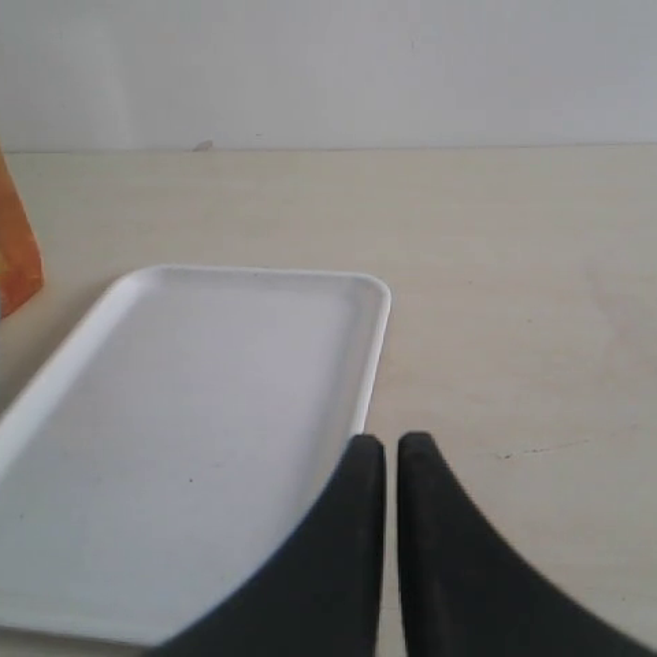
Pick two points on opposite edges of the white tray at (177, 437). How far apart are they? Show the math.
Real size ≈ 27.3 cm
Opposite edges: (18, 627), (313, 273)
Size in pixels = √((313 - 18)² + (627 - 273)²) = 461 px
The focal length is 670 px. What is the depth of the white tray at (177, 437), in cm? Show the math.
Distance from the camera = focal length × real size / size in pixels = 670 × 27.3 / 461 = 39.7 cm
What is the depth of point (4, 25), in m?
0.63
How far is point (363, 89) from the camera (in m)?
0.65
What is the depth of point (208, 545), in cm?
31.8
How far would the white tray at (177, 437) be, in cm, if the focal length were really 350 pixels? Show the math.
Distance from the camera = focal length × real size / size in pixels = 350 × 27.3 / 461 = 20.7 cm
